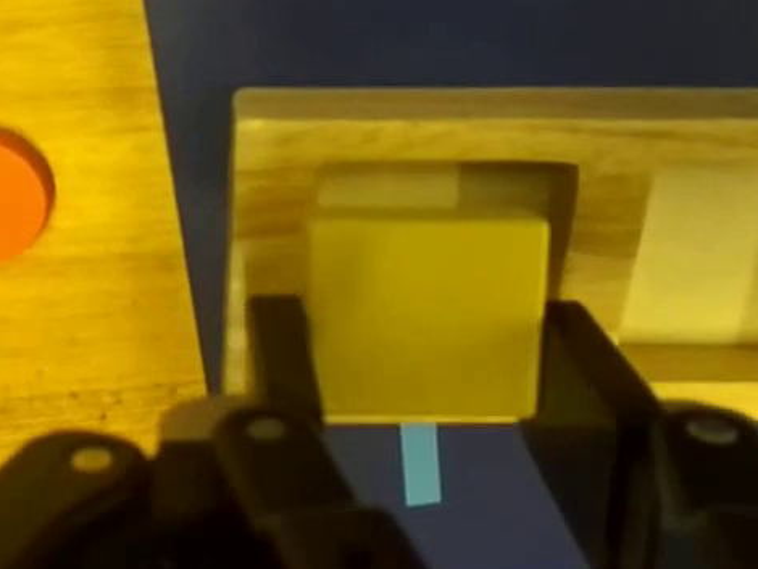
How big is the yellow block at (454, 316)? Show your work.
Actual size: about 3.1 cm
Edge pixels: (310, 316), (541, 316)
Size in the image = 541 - 310 = 231 px
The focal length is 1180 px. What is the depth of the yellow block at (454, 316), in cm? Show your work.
Distance from the camera = focal length * actual size / size in the image = 1180 * 3.1 / 231 = 15.8 cm
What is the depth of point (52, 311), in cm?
33.7
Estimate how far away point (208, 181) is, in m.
0.185
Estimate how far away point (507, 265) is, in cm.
15.7
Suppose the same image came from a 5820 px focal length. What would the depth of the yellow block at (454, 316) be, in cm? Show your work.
Distance from the camera = focal length * actual size / size in the image = 5820 * 3.1 / 231 = 78.1 cm
